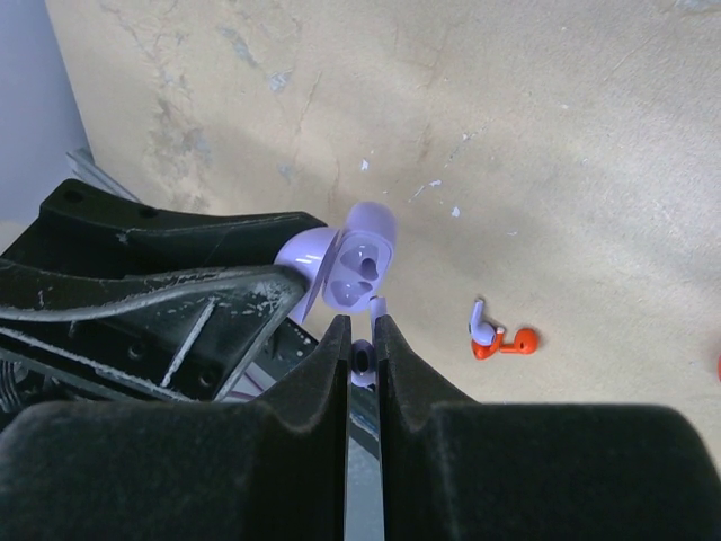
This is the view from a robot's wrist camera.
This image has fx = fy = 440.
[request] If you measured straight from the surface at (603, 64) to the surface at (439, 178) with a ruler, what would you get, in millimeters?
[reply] 105 mm
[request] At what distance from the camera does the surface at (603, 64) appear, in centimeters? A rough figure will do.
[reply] 19 cm
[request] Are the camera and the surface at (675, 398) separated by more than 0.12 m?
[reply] Yes
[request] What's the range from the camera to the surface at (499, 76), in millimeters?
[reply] 217 mm
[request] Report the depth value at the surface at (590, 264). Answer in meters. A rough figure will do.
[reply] 0.24 m
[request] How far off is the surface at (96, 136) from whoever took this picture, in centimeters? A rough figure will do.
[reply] 54 cm
